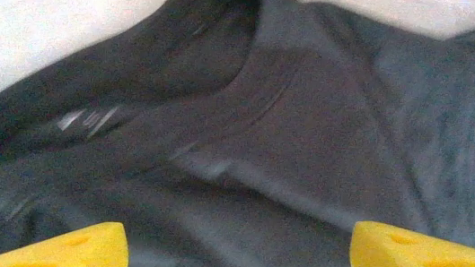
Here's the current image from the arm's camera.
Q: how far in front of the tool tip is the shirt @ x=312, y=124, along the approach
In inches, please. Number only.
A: 4.1
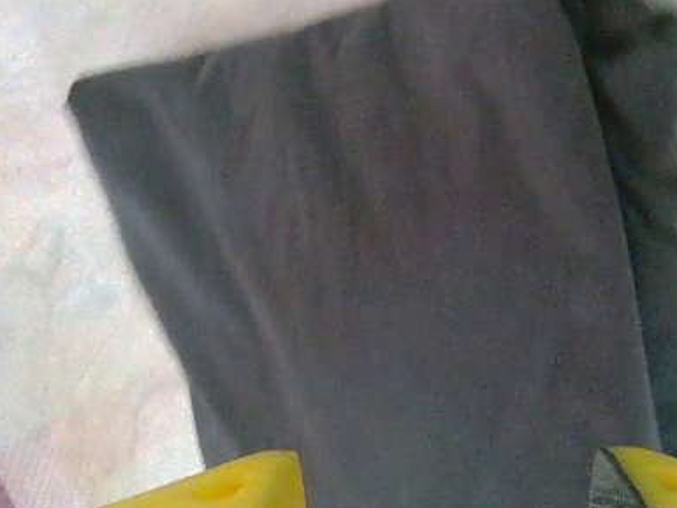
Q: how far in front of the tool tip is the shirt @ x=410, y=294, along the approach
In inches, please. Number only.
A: 5.1
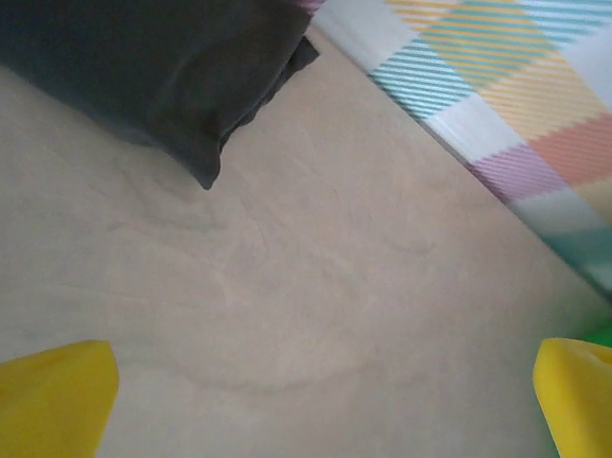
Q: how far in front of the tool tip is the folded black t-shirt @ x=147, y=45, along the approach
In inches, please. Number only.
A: 10.0
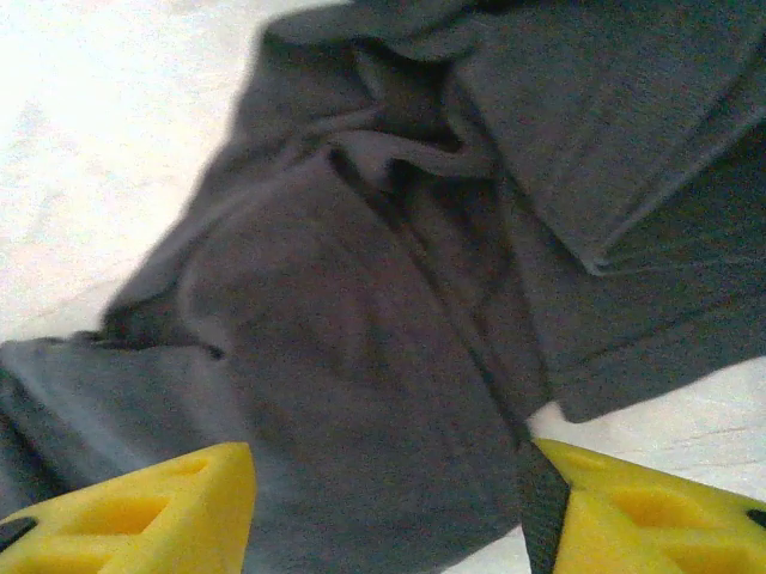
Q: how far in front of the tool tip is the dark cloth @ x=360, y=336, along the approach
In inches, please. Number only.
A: 3.7
